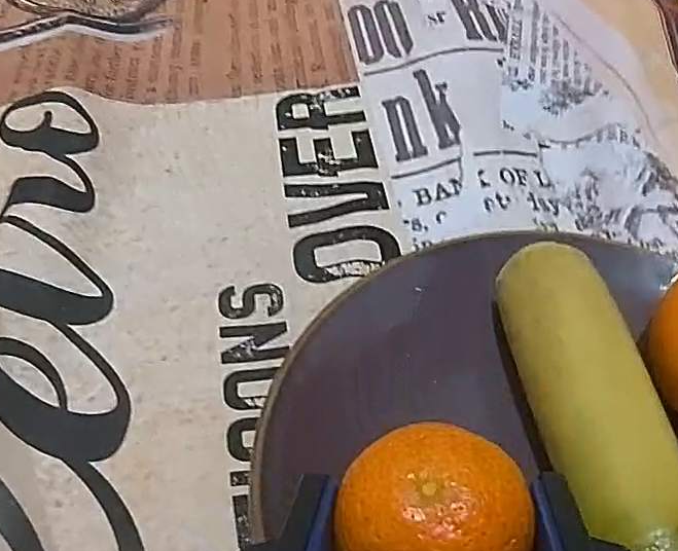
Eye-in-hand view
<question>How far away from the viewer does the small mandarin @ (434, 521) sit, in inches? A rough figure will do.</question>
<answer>4 inches</answer>
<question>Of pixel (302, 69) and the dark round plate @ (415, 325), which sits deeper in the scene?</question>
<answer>Pixel (302, 69)</answer>
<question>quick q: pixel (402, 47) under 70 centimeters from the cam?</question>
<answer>Yes</answer>
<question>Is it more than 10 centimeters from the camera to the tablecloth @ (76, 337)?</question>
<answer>Yes</answer>
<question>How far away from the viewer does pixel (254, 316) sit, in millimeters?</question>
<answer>216 millimeters</answer>
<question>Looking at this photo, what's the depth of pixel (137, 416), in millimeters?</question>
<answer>189 millimeters</answer>
